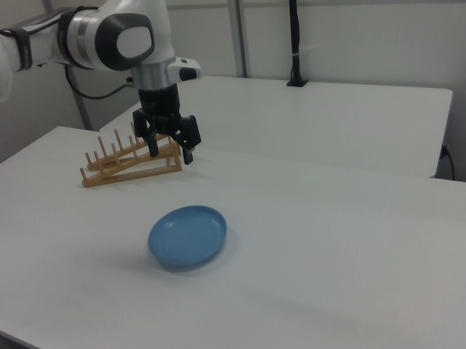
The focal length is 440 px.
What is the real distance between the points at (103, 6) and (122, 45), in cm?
7.6
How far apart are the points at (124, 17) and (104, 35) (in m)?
0.047
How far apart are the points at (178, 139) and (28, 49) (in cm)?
30.3
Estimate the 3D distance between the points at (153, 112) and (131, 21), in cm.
18.4
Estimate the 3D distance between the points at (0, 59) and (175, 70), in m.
0.317
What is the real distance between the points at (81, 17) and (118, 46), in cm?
8.5
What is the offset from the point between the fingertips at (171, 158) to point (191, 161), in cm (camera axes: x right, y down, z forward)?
4.5, 0.6, -3.5
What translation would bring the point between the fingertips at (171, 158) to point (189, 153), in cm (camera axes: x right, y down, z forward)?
4.3, -0.9, -4.5
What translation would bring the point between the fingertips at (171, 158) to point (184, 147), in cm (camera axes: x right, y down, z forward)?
3.4, -2.1, -5.6
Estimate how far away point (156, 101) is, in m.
0.826
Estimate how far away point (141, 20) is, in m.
0.722
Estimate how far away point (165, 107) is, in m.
0.837
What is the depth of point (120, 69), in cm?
72.8
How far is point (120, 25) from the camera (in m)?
0.691
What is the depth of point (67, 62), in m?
0.765
